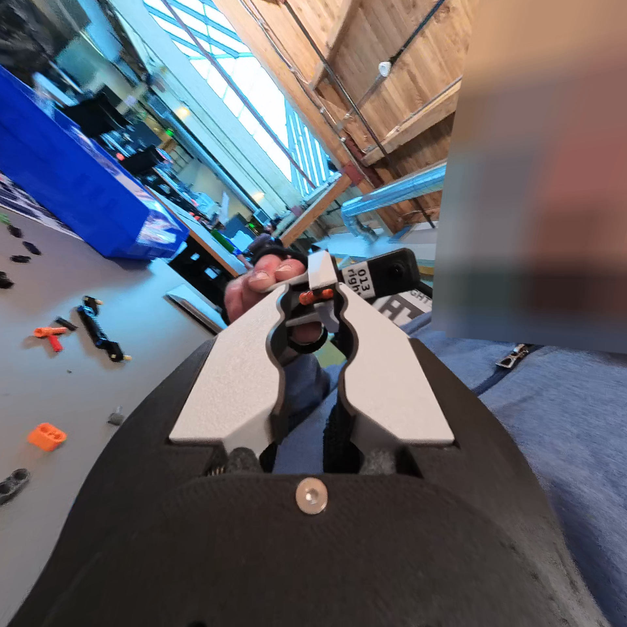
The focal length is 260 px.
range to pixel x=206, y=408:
0.07 m.
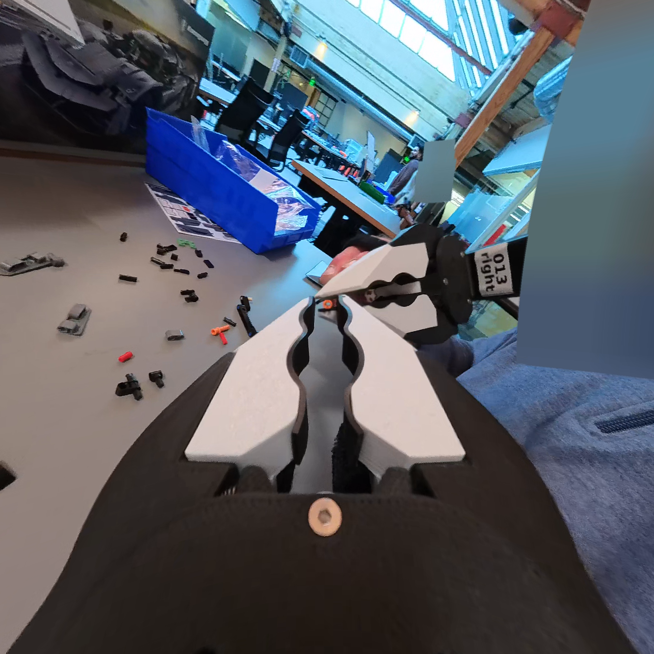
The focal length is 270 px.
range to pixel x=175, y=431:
0.07 m.
